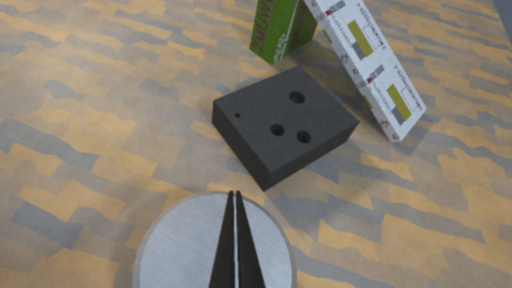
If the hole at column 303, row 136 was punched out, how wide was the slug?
approximately 0.4 in
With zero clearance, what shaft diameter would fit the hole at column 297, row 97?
approximately 0.5 in
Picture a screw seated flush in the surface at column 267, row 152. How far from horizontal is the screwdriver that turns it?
approximately 90°
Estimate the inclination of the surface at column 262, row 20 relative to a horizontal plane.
approximately 90°
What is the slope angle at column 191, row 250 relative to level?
approximately 0°
